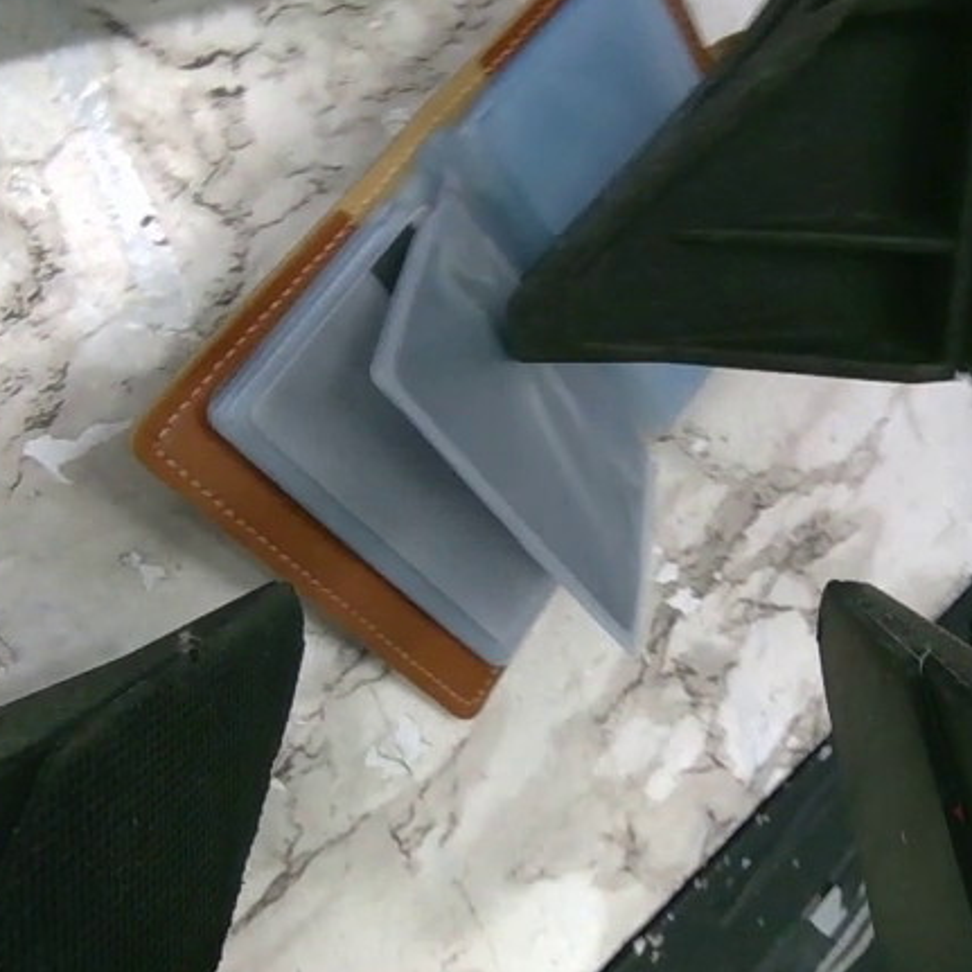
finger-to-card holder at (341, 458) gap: 53 millimetres
